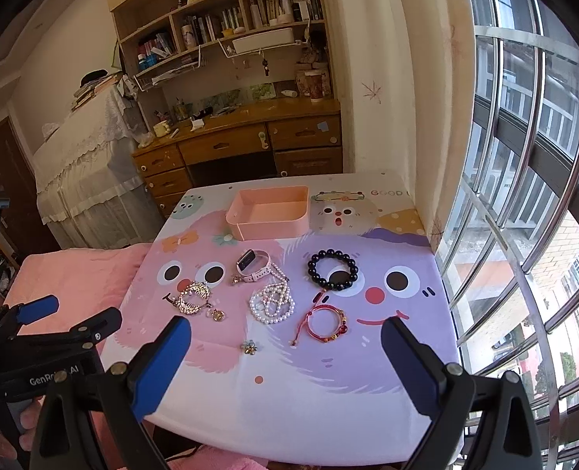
Looking through the camera, point (179, 288) is about 44.7 centimeters away.
The camera sees point (308, 301) at a depth of 38.3 centimeters.
From point (179, 288) to point (197, 129) it is 96.2 centimeters.
A string stretched from point (163, 82) to point (277, 129) would measure 86.3 centimeters.
Depth-wise, of point (483, 318) and point (163, 82), the nearer is point (483, 318).
In this image, the depth of point (277, 129) is roughly 103.0 centimeters.
